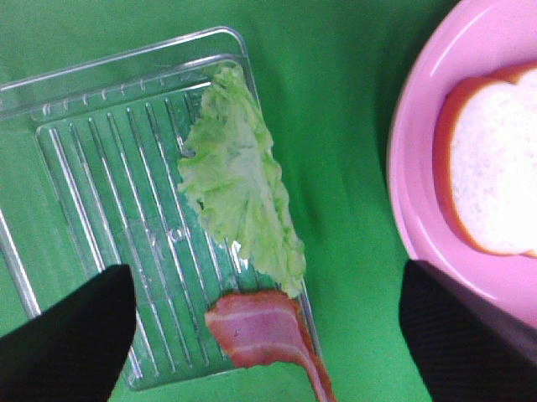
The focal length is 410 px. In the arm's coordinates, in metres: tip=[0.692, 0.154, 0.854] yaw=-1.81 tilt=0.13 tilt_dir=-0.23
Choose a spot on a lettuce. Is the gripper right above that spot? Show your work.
Lettuce: pixel (232, 184)
Going straight down, the gripper lands at: (263, 199)
Gap right in the image ≈ -0.017 m
Gap up in the image ≈ 0.004 m
Image right, in the arm's axes = (cos(yaw), sin(yaw)) = (cos(-1.81), sin(-1.81)) = (-0.237, -0.972)
Image up, in the arm's axes = (-sin(yaw), cos(yaw)) = (0.972, -0.237)
Move = gap right · image right + gap up · image up = -0.017 · (-0.237, -0.972) + 0.004 · (0.972, -0.237) = (0.008, 0.016) m
Goal = tip + move = (0.692, 0.154) + (0.008, 0.016) = (0.700, 0.170) m
Length of the move = √(0.008² + 0.016²) = 0.018 m
Lined up (within 0.02 m)? 0.018 < 0.02, so yes
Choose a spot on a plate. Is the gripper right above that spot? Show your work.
Plate: pixel (485, 35)
Going straight down, the gripper lands at: (263, 199)
Gap right in the image ≈ 0.112 m
Gap up in the image ≈ 0.085 m
Image right, in the arm's axes = (cos(yaw), sin(yaw)) = (cos(-1.81), sin(-1.81)) = (-0.237, -0.972)
Image up, in the arm's axes = (-sin(yaw), cos(yaw)) = (0.972, -0.237)
Move = gap right · image right + gap up · image up = 0.112 · (-0.237, -0.972) + 0.085 · (0.972, -0.237) = (0.056, -0.129) m
Goal = tip + move = (0.692, 0.154) + (0.056, -0.129) = (0.748, 0.025) m
Length of the move = √(0.056² + (-0.129)²) = 0.141 m
Lined up (within 0.02 m)? 0.141 ≥ 0.02, so no
